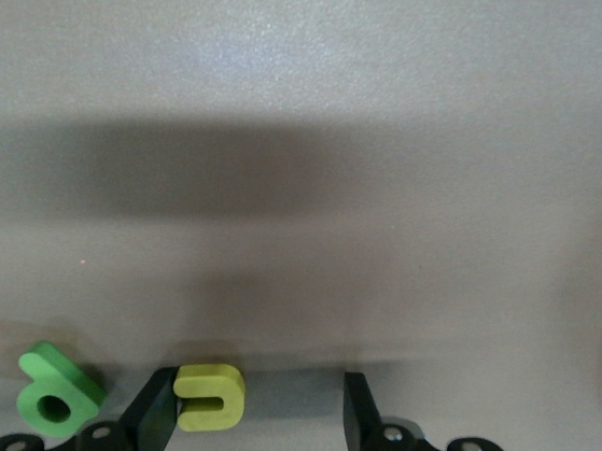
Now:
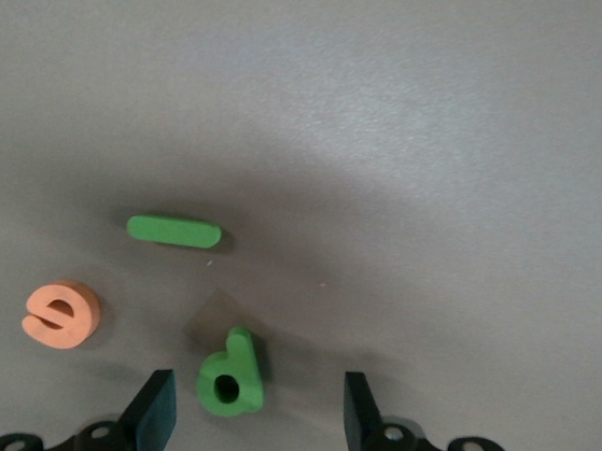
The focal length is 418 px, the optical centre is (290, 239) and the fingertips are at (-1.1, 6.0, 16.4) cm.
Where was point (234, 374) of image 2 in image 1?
[55, 393]
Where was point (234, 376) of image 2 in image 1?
[56, 395]
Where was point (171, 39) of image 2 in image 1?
out of view
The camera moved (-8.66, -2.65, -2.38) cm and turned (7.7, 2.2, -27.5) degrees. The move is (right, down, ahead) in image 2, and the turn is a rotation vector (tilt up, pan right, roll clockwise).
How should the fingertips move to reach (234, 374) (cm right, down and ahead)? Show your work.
Match in image 1: (55, 393)
Lens distortion: small
Without the rotation = (55, 393) rotated by (-7.7, -2.2, 27.5) degrees = (-38, 321)
Parallax in x = -38 − 234 = -272 px
Pixels from centre = -38 − 290 = -328 px
Depth = (focal length × move right − pixels from centre × move ahead) ÷ parallax = (418 × (-8.66) − (-328) × (-2.38)) ÷ (-272) = (-3619.88 − 780.64) ÷ (-272) = -4400.52 ÷ (-272) = 16.2 cm
Right of the camera = (x − centre x) × depth ÷ focal length = (234 − 290) × 16.2 ÷ 418 = -2.2 cm
Down from the camera = (y − centre y) × depth ÷ focal length = (374 − 239) × 16.2 ÷ 418 = 5.2 cm
Offset = (right, down, depth) − fingertips = (-2.2, 5.2, 16.2) − (-1.1, 6.0, 16.4) = (-1.1, -0.8, -0.2) cm
If I closed now, would that point be between the fingertips? yes
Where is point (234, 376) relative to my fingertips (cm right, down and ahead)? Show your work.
Match in image 1: (56, 395)
Lens distortion: small
Without the rotation = (56, 395) rotated by (-7.7, -2.2, 27.5) degrees = (-38, 323)
Parallax in x = -38 − 234 = -272 px
Pixels from centre = -38 − 290 = -328 px
Depth = (focal length × move right − pixels from centre × move ahead) ÷ parallax = (418 × (-8.66) − (-328) × (-2.38)) ÷ (-272) = (-3619.88 − 780.64) ÷ (-272) = -4400.52 ÷ (-272) = 16.2 cm
Right of the camera = (x − centre x) × depth ÷ focal length = (234 − 290) × 16.2 ÷ 418 = -2.2 cm
Down from the camera = (y − centre y) × depth ÷ focal length = (376 − 239) × 16.2 ÷ 418 = 5.3 cm
Offset = (right, down, depth) − fingertips = (-2.2, 5.3, 16.2) − (-1.1, 6.0, 16.4) = (-1.1, -0.7, -0.2) cm
If I closed now, would that point be between the fingertips? yes
